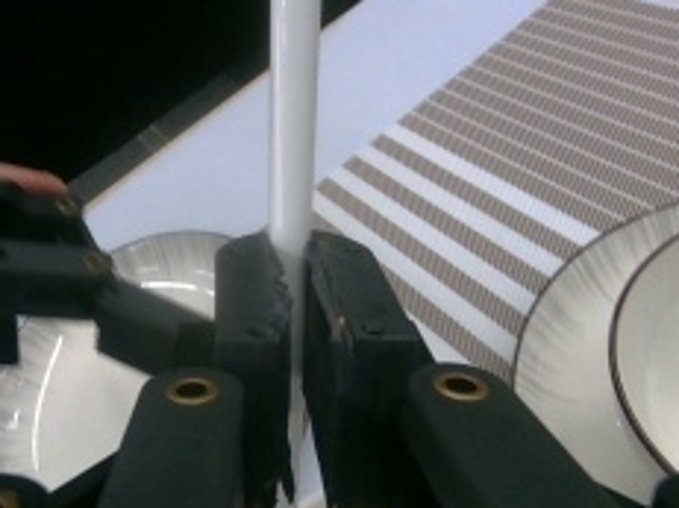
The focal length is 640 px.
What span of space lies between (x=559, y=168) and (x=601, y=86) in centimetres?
6.4

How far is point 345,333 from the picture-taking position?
0.257 feet

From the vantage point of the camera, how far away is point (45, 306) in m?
0.148

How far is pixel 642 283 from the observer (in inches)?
8.96

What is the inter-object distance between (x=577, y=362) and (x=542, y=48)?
0.718 ft

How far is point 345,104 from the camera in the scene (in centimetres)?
43.9

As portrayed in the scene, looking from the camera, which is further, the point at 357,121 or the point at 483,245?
the point at 357,121

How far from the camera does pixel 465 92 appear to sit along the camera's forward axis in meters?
0.412

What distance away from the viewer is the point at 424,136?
15.70 inches

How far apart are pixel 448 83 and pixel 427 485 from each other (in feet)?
1.244

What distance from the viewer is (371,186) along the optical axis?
38.6 cm

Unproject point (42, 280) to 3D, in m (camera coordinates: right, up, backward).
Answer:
(-0.071, -0.006, -0.144)

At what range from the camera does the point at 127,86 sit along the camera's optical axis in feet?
1.863

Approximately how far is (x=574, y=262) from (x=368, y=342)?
0.229m

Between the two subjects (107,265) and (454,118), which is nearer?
(107,265)

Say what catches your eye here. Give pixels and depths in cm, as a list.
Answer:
- white straw (289, 80): 9.1 cm

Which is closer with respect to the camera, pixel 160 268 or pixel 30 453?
pixel 30 453

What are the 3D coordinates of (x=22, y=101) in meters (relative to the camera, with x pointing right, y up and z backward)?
(-0.272, 0.132, -0.509)
